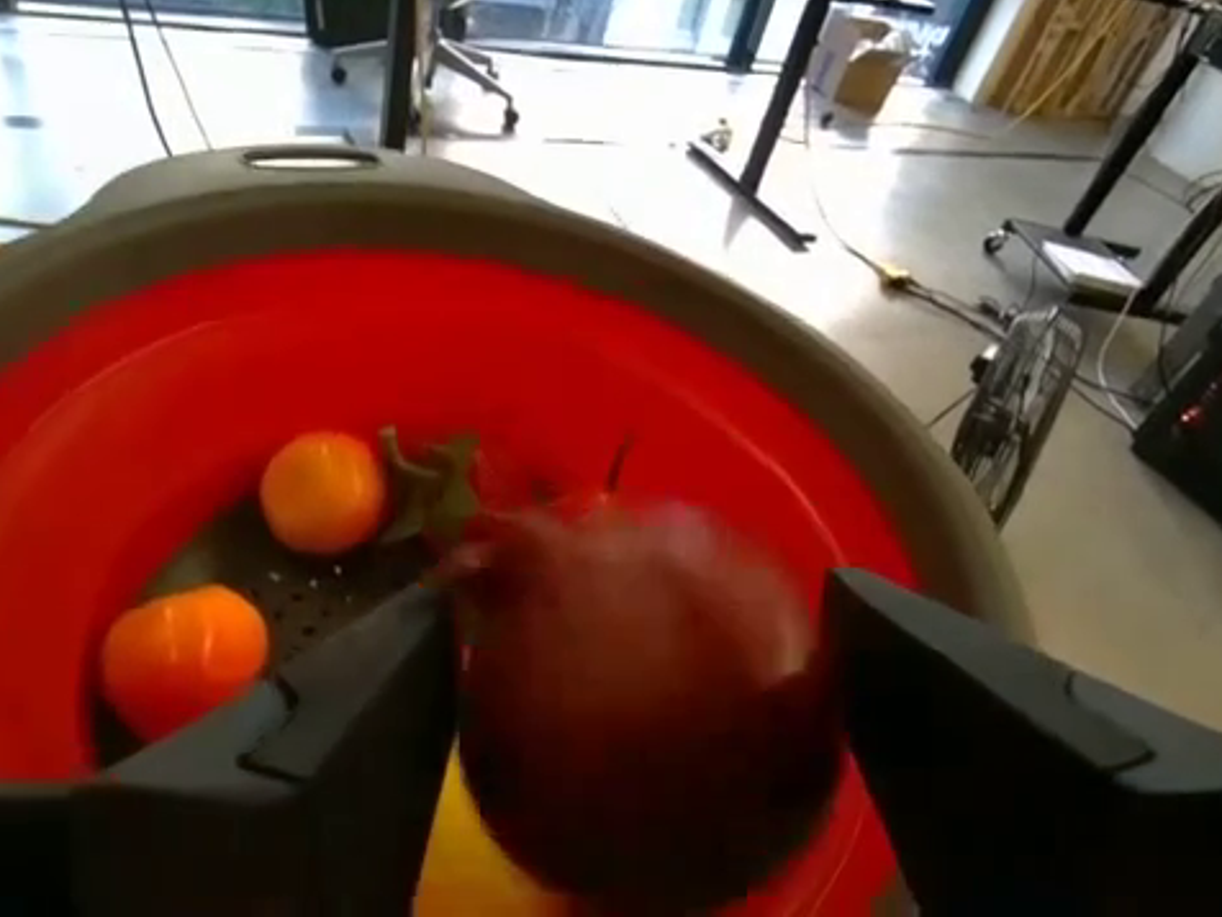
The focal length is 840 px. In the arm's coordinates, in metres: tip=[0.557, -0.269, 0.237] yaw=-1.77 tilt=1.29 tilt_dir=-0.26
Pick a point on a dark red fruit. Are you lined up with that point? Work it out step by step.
Dark red fruit: pixel (643, 661)
Spot straight below the gripper: (658, 596)
Error right in the image ≈ -0.005 m
Error up in the image ≈ -0.018 m
Image right, in the arm's axes = (cos(yaw), sin(yaw)) = (cos(-1.77), sin(-1.77)) = (-0.198, -0.980)
Image up, in the arm's axes = (-sin(yaw), cos(yaw)) = (0.980, -0.198)
Move = error right · image right + error up · image up = -0.005 · (-0.198, -0.980) + (-0.018) · (0.980, -0.198) = (-0.017, 0.008) m
Goal = tip + move = (0.557, -0.269) + (-0.017, 0.008) = (0.540, -0.261) m
Distance to move = √((-0.017)² + 0.008²) = 0.019 m
Lined up (within 0.02 m)? 0.019 < 0.02, so yes
